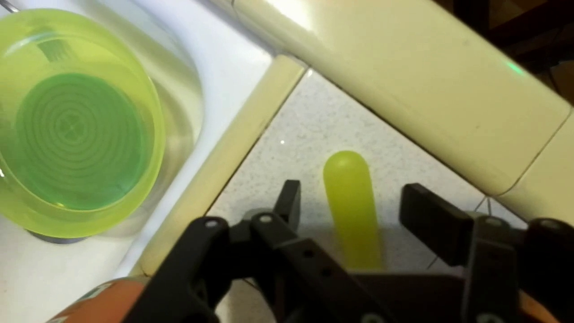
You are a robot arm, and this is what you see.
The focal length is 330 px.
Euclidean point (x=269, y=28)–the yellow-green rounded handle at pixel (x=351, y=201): 9.2cm.
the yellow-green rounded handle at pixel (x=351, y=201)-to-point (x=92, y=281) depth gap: 19.8cm.
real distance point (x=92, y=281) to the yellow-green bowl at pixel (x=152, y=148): 18.6cm.
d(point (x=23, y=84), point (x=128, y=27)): 11.2cm.
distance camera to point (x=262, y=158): 16.4cm.
